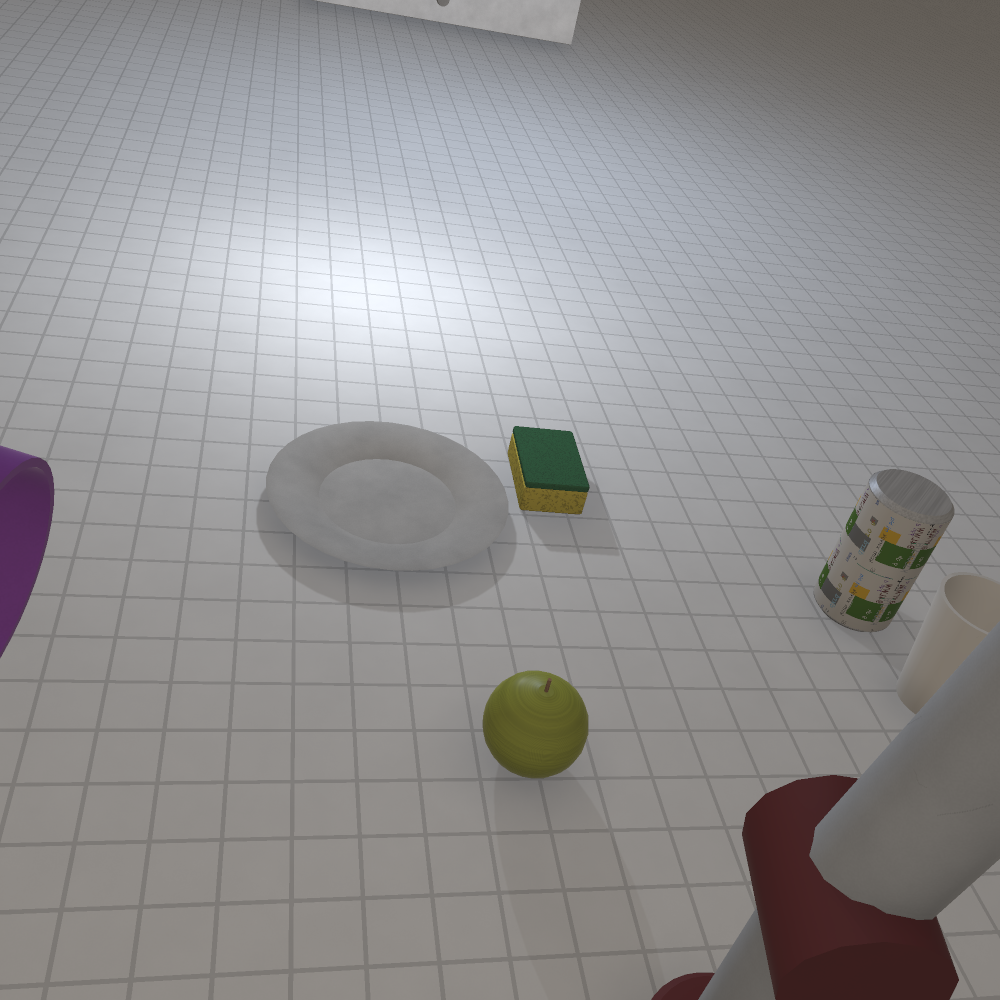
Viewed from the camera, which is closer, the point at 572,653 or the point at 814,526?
the point at 572,653

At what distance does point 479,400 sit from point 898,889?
68.9 centimetres

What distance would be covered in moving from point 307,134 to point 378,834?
3.911 feet

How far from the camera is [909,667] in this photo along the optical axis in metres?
0.741

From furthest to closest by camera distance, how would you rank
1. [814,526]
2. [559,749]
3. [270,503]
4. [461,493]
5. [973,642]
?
[814,526]
[461,493]
[270,503]
[973,642]
[559,749]

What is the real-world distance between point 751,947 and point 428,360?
71.4 centimetres

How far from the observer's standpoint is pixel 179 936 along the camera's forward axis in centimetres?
50.8

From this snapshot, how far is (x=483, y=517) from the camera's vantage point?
81.2 cm

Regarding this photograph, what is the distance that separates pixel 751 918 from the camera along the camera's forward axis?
16.61 inches

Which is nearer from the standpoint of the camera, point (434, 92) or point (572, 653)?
point (572, 653)

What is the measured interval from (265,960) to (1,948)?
12.7 cm

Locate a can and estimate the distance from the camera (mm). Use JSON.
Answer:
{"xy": [882, 549], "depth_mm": 757}

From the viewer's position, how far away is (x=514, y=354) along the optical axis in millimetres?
1067

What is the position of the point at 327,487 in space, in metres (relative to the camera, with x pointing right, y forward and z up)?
(-0.141, 0.817, 0.010)

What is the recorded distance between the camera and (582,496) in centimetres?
84.6

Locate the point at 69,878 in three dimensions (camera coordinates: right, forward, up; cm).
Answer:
(-22.5, 52.1, -19.8)

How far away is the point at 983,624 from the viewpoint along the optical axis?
0.739m

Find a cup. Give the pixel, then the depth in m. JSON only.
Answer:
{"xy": [948, 635], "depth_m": 0.696}

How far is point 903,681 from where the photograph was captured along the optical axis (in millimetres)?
749
